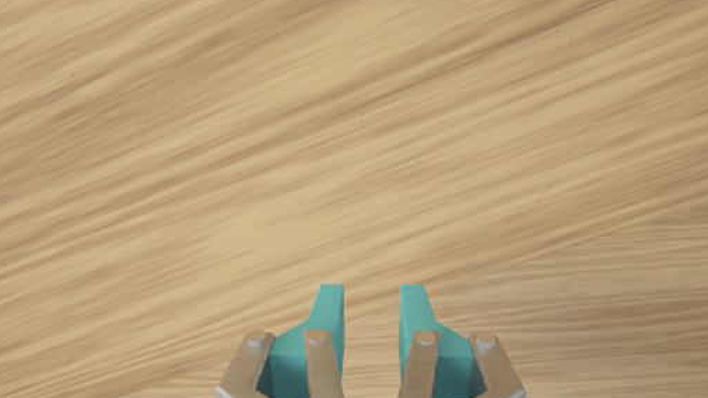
Query: My fingers vs the spot at x=690, y=150: how far apart, left to right (cm)?
Result: 12.3 cm to the right
Query: If the end effector wanted to touch the spot at x=343, y=156, how should it shift along each of its own axes (cm)?
Result: 1.1 cm to the left, 3.1 cm up, 5.8 cm forward
Query: how far away is the spot at x=690, y=150 from the camera in this shot
Report lengths in cm.
Result: about 19.0 cm
Query: Before grasping, in my camera's picture, do I need to go up or down to point straight at the spot at x=690, y=150?
Result: up
